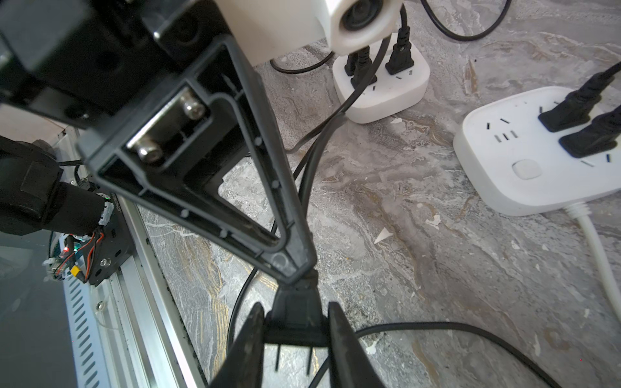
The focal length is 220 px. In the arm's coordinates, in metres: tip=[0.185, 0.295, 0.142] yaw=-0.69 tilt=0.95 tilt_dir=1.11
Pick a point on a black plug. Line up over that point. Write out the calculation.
Black plug: pixel (294, 312)
Spot straight below the gripper: (299, 314)
Error right in the image ≈ 0.001 m
Error up in the image ≈ 0.001 m
Image right, in the arm's axes = (cos(yaw), sin(yaw)) = (cos(-0.69), sin(-0.69)) = (0.771, -0.637)
Image up, in the arm's axes = (-sin(yaw), cos(yaw)) = (0.637, 0.771)
Move = error right × image right + error up × image up = 0.001 × (0.771, -0.637) + 0.001 × (0.637, 0.771) = (0.001, 0.000) m
Goal = tip + move = (0.185, 0.295) + (0.001, 0.000) = (0.186, 0.295) m
Length of the move = √(0.001² + 0.000²) = 0.001 m
Lined up already (within 0.02 m)? 0.001 < 0.02, so yes
